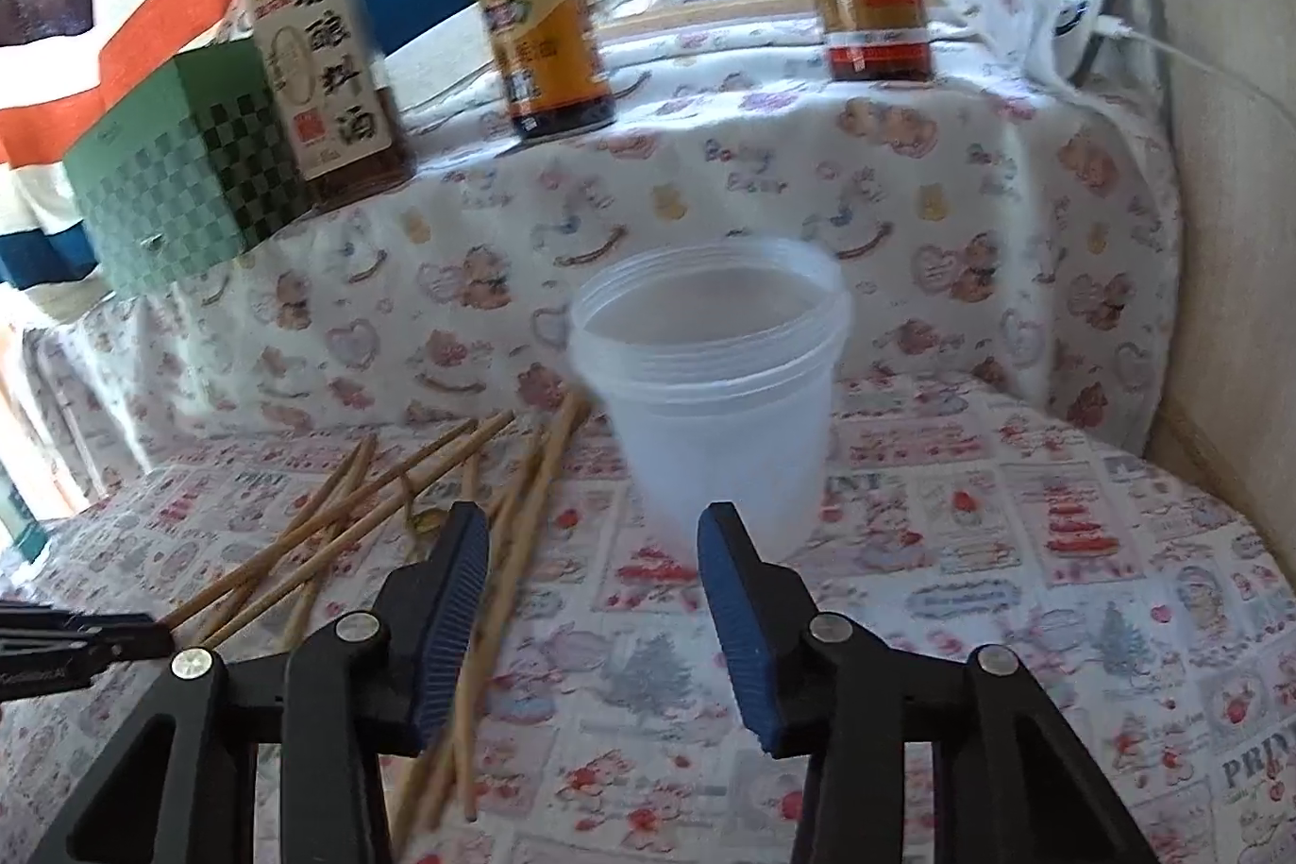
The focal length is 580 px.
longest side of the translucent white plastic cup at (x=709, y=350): 124 millimeters
